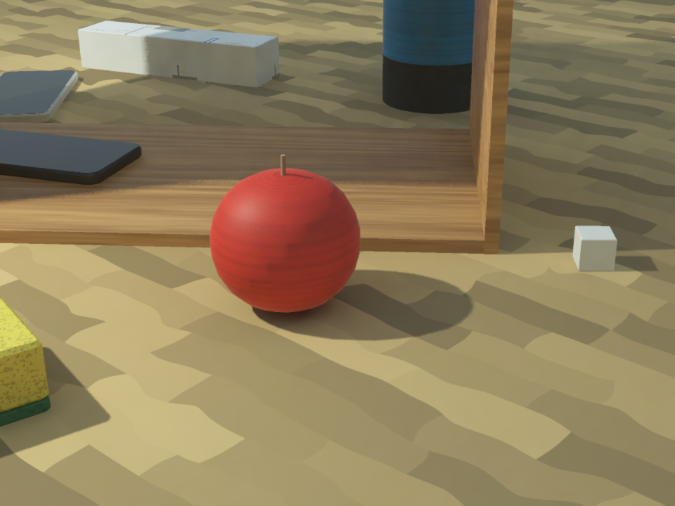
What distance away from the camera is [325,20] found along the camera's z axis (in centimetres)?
119.5

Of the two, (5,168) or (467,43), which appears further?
(467,43)

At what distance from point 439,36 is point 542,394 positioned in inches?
17.13

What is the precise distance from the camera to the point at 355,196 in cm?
66.2

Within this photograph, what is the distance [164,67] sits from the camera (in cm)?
96.3

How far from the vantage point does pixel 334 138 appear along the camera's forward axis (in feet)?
2.531

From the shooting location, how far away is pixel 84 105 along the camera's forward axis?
2.902 ft

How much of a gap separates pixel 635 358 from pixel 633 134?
352 millimetres

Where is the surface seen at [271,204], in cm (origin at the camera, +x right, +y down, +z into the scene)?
(-3.1, -2.3, 49.8)

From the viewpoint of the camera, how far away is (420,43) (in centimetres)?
83.3

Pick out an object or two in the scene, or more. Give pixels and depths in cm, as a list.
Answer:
- phone (34, 94): 88.7 cm

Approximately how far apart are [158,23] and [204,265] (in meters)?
0.669

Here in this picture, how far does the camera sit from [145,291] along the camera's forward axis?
55.9 cm

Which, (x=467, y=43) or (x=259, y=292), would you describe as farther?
(x=467, y=43)

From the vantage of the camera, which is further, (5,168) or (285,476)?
(5,168)

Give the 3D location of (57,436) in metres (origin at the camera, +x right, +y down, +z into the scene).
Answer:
(-0.116, 0.076, 0.434)

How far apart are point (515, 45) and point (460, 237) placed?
528 mm

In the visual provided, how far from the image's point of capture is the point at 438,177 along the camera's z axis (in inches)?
27.27
